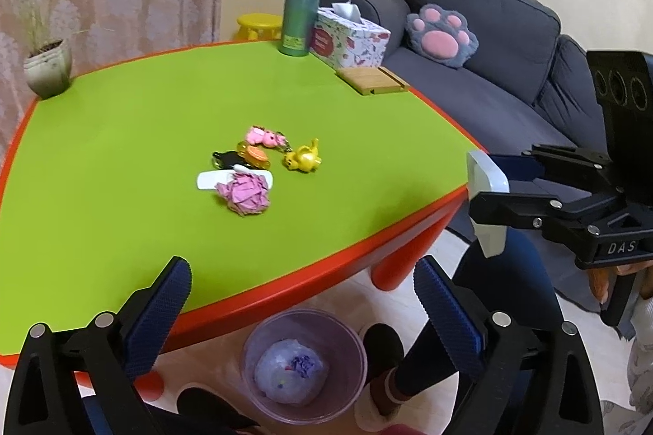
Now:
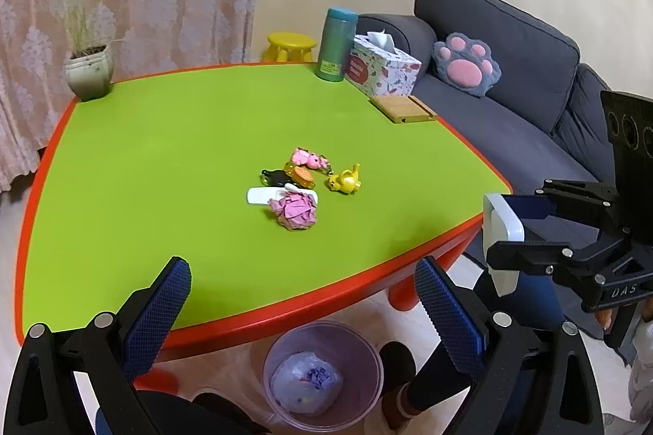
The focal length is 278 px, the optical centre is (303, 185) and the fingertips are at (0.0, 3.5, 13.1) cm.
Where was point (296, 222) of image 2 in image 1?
[246, 206]
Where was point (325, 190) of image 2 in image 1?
[282, 170]
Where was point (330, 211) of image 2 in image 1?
[287, 192]
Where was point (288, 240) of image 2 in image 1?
[239, 227]
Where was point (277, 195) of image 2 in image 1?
[228, 178]
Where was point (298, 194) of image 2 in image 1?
[246, 176]
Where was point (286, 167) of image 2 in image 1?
[239, 147]
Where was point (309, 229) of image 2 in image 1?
[263, 214]
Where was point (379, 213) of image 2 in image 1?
[344, 191]
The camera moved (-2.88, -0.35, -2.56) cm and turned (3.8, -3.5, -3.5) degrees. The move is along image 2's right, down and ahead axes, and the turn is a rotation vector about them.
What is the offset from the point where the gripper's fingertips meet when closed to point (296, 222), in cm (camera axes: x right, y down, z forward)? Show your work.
Same point in image 1: (246, 206)
Lens distortion: small
With the camera's turn undone = (246, 206) rotated by (-3.8, 3.5, 3.5) degrees = (261, 221)
Parallax in x = 261 − 296 = -35 px
Pixels from centre = 261 − 303 = -42 px
Depth = (focal length × move right − pixels from centre × move ahead) ÷ parallax = (278 × (-2.88) − (-42) × (-2.56)) ÷ (-35) = (-800.64 − 107.52) ÷ (-35) = -908.16 ÷ (-35) = 25.9 cm
Right of the camera = (x − centre x) × depth ÷ focal length = (296 − 303) × 25.9 ÷ 278 = -0.7 cm
Down from the camera = (y − centre y) × depth ÷ focal length = (222 − 185) × 25.9 ÷ 278 = 3.4 cm
From the fingertips = (right, down, depth) − fingertips = (-0.7, 3.4, 25.9) − (0.0, 3.5, 13.1) = (-0.7, -0.1, 12.8) cm
Would closing now pinch that exact spot? no
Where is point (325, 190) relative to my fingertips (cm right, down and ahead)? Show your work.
Same point in image 1: (282, 170)
Lens distortion: small
With the camera's turn undone = (282, 170) rotated by (-3.8, 3.5, 3.5) degrees = (299, 188)
Parallax in x = 299 − 325 = -26 px
Pixels from centre = 299 − 303 = -4 px
Depth = (focal length × move right − pixels from centre × move ahead) ÷ parallax = (278 × (-2.88) − (-4) × (-2.56)) ÷ (-26) = (-800.64 − 10.24) ÷ (-26) = -810.88 ÷ (-26) = 31.2 cm
Right of the camera = (x − centre x) × depth ÷ focal length = (325 − 303) × 31.2 ÷ 278 = 2.5 cm
Down from the camera = (y − centre y) × depth ÷ focal length = (190 − 185) × 31.2 ÷ 278 = 0.6 cm
From the fingertips = (right, down, depth) − fingertips = (2.5, 0.6, 31.2) − (0.0, 3.5, 13.1) = (2.5, -2.9, 18.1) cm
Would closing now pinch that exact spot? no
